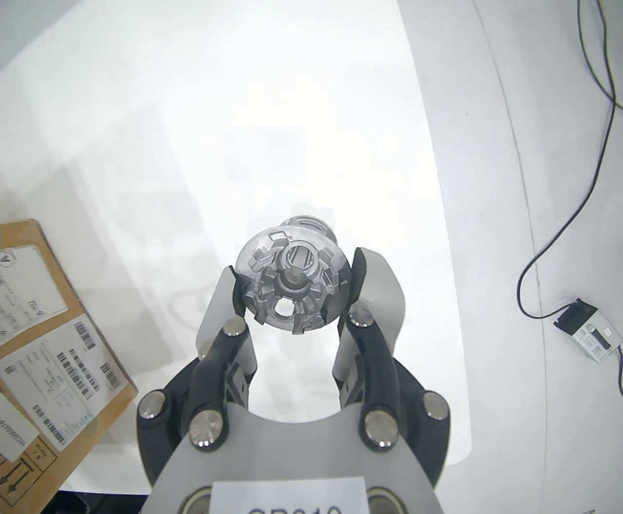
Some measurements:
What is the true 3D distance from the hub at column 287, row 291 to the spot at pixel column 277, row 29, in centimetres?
Roughly 19.7 centimetres.
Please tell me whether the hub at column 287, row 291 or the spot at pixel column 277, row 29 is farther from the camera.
The more distant is the spot at pixel column 277, row 29.
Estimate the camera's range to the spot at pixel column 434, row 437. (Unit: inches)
About 2.4 inches from the camera.
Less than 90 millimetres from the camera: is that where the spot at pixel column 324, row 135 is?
nope
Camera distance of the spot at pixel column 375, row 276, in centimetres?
Approximately 9.7 centimetres.
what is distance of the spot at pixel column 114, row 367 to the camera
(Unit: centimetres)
Looks like 26.6 centimetres.
